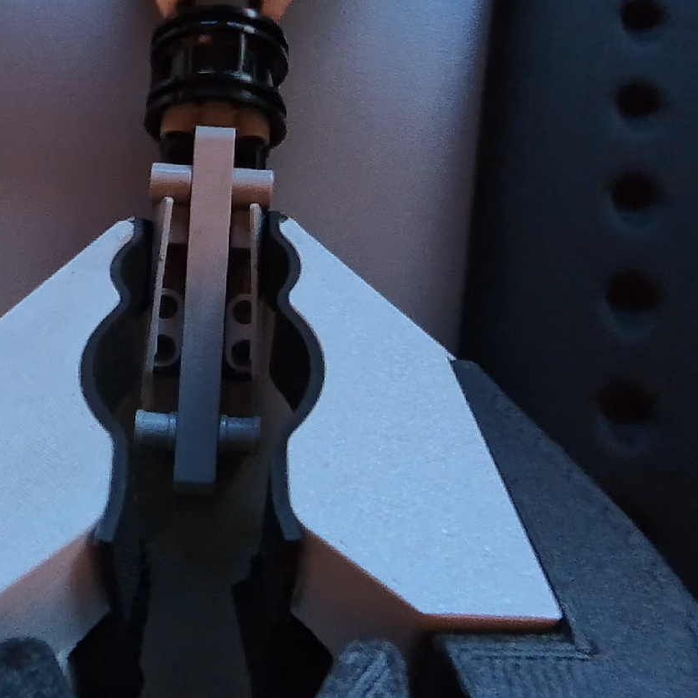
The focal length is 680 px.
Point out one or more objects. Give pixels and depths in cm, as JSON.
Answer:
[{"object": "grey brick-built assembly", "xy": [203, 320], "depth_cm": 12.5}]

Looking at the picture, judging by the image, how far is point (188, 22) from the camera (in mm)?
128

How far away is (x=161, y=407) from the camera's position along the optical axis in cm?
13.0

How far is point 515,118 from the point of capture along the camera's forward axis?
15.4 centimetres

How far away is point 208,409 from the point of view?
124 millimetres

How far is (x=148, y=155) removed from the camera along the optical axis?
0.151 metres

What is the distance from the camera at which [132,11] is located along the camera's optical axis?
0.518 ft

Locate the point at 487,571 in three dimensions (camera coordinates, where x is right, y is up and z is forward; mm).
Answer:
(13, -22, 74)

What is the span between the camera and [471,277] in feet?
0.506

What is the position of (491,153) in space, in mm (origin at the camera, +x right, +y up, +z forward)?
(30, 45, 158)

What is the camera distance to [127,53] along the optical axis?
0.510 ft
